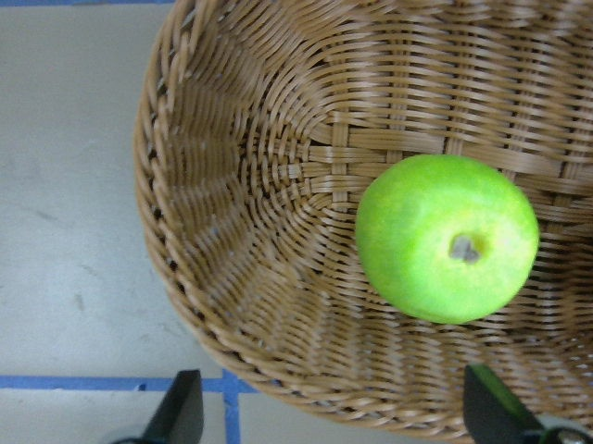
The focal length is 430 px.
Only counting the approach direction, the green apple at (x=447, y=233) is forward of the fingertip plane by 1 in.
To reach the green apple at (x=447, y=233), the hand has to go right.
